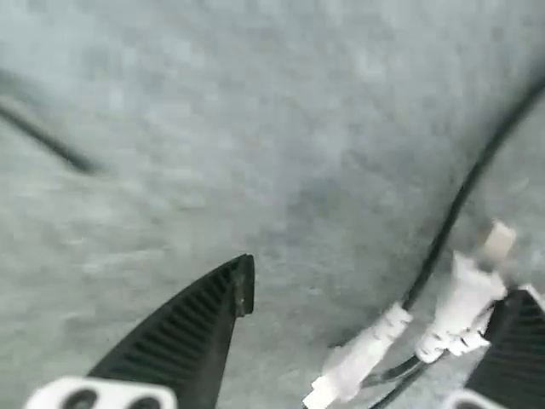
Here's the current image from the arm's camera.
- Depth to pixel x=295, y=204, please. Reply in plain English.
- Its depth is about 14.8 centimetres.
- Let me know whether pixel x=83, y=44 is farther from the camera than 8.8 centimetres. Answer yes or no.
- Yes.
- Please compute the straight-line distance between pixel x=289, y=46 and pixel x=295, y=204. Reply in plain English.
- I get 5.6 centimetres.
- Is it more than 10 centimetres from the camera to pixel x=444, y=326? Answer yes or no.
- Yes.
